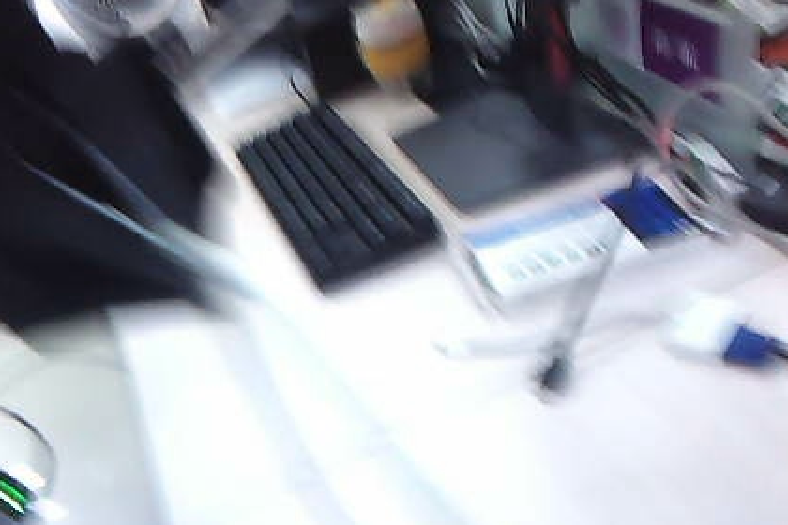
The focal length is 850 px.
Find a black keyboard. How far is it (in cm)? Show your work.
Pixel: (348, 216)
Opposite edges: (280, 227), (386, 163)
Size in the image = √((386 - 280)² + (227 - 163)²) = 124 px
Actual size ≈ 13.8 cm
Depth = focal length × actual size / size in the image = 850 × 13.8 / 124 = 94.6 cm
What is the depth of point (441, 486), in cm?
62.0
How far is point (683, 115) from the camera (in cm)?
85.2
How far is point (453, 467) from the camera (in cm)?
63.0
